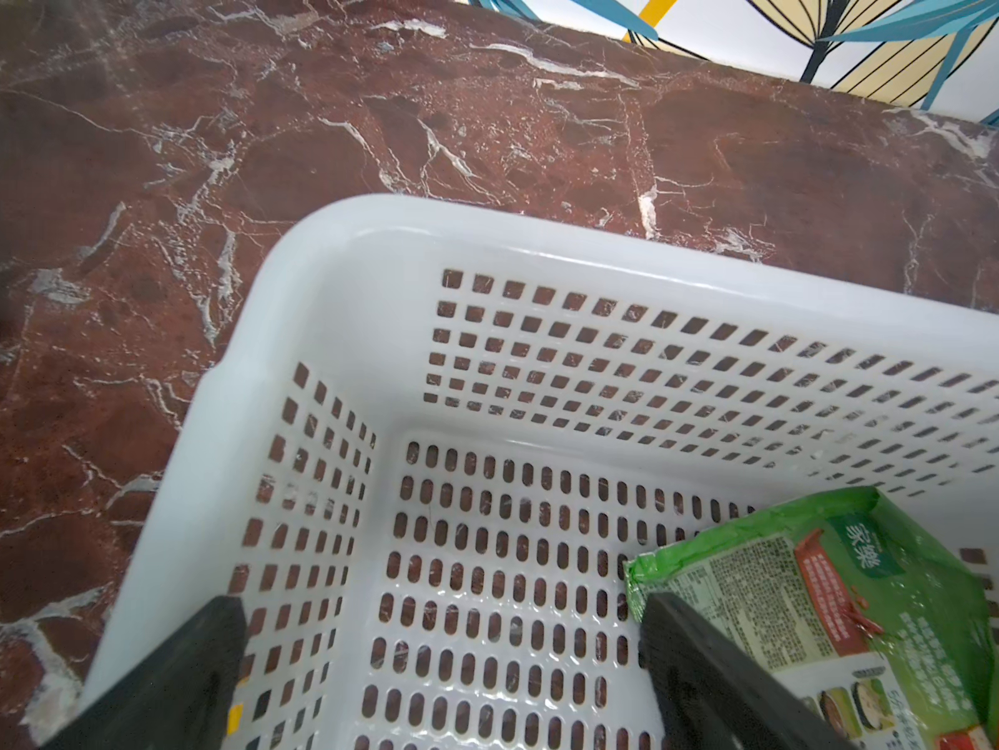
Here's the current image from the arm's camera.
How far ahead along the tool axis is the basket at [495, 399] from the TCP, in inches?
3.9 in
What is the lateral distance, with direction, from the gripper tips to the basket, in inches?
Right 0.9 in
